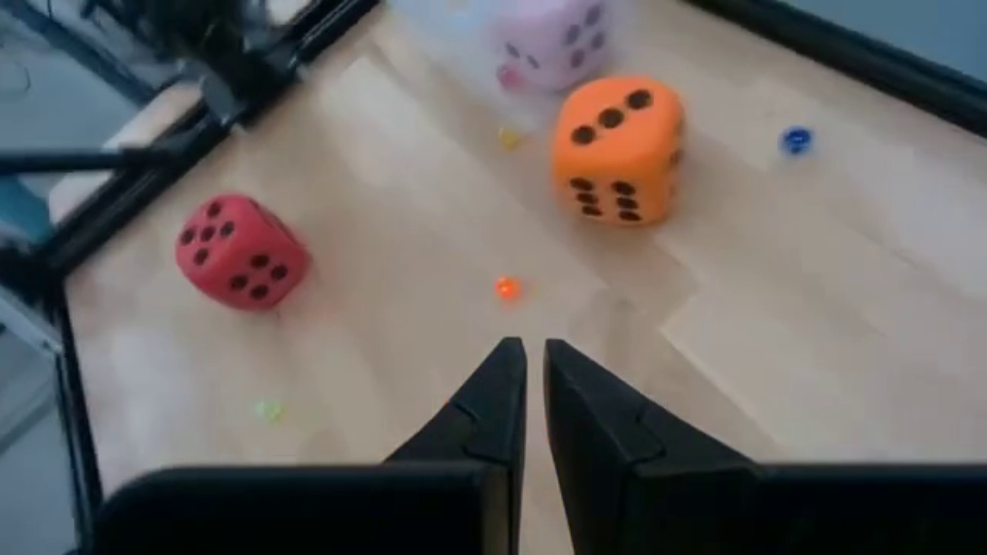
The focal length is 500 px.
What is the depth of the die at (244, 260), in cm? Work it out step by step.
Physical span ≈ 10.8 cm
Edges: (195, 211), (282, 298)
Apparent span = √((282 - 195)² + (298 - 211)²) = 123 px
Depth = focal length × physical span / apparent span = 500 × 10.8 / 123 = 43.9 cm
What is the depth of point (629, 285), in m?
0.37
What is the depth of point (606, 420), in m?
0.07
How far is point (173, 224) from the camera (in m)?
0.59
